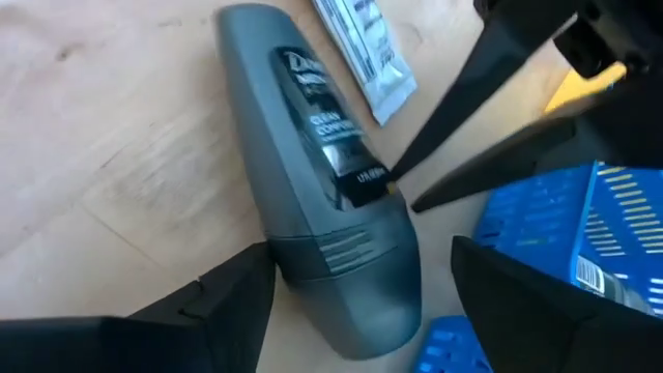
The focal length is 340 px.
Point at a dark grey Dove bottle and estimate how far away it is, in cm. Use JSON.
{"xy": [310, 177], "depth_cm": 8.9}
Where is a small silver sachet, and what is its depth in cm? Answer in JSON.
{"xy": [362, 47], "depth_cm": 14.3}
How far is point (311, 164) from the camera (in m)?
0.090
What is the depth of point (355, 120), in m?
0.106
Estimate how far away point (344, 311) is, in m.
0.091
